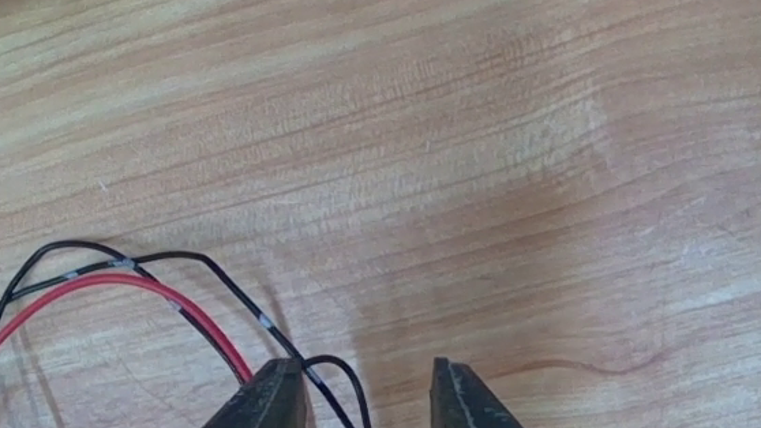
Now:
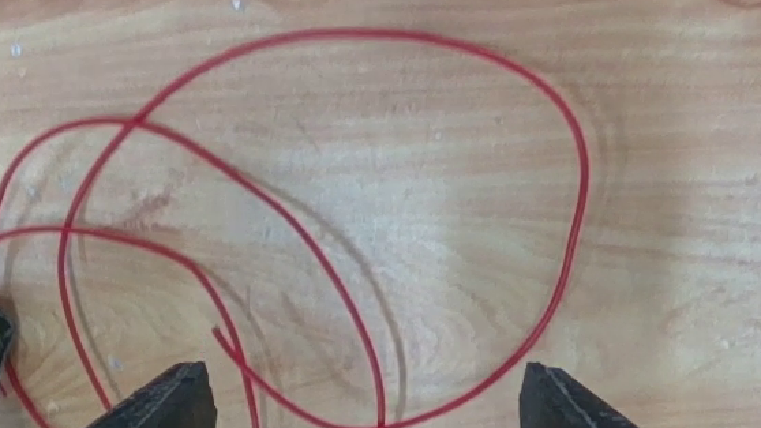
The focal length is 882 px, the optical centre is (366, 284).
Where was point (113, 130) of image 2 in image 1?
out of view
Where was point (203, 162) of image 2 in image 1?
out of view
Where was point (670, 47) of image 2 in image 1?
out of view
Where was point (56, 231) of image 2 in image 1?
out of view
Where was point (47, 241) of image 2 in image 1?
out of view
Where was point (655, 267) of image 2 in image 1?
out of view
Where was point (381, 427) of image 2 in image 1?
out of view
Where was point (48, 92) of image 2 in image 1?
out of view
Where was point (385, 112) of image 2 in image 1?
out of view
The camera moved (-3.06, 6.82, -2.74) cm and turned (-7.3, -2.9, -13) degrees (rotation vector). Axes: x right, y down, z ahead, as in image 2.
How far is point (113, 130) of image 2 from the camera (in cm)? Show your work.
Match in image 1: out of view, so can't triangulate
Depth by eye ≈ 24.3 cm
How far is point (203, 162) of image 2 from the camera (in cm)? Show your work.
Match in image 1: out of view, so can't triangulate
Depth by eye ≈ 23.7 cm
